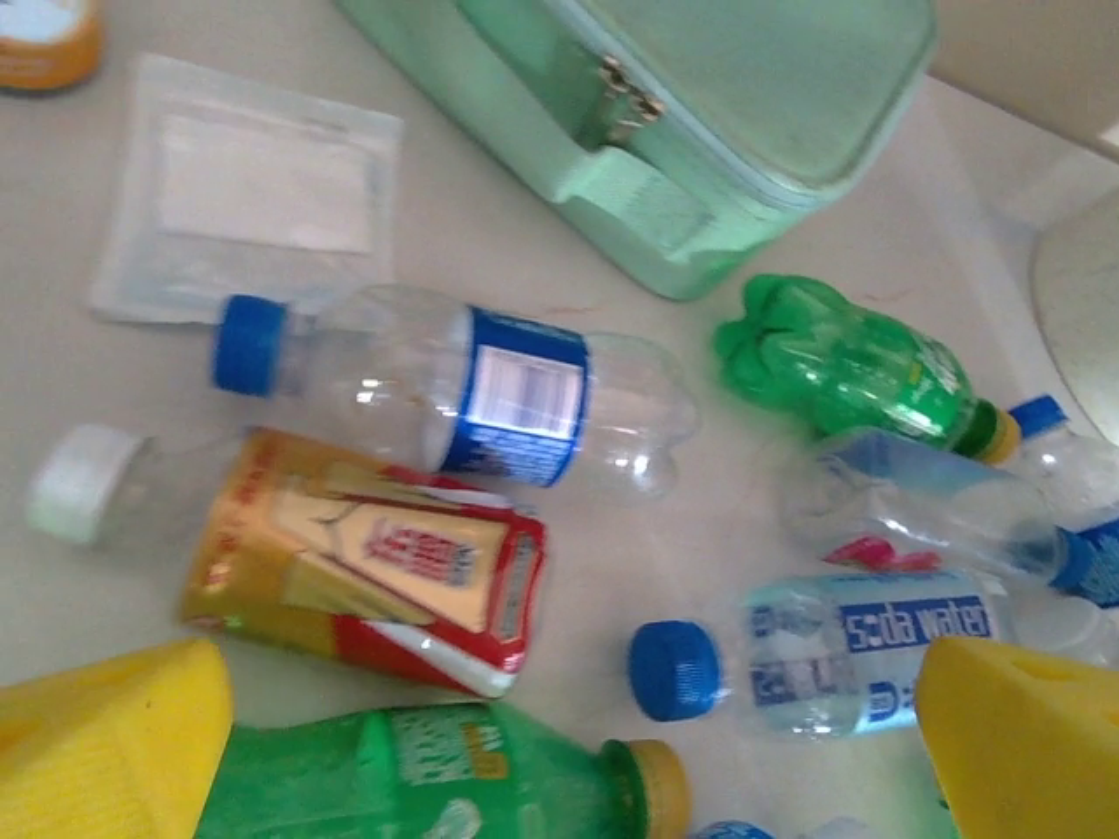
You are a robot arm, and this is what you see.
Given the mint-green pouch, is the blue label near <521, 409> down or up from it in the picture? down
To get to the blue label, must the green bottle near <810, 353> move right or left in the picture? left
Assuming the blue-capped bottle near <432, 383> stays put, should the mint-green pouch be carried down or up in the picture to reach it? down
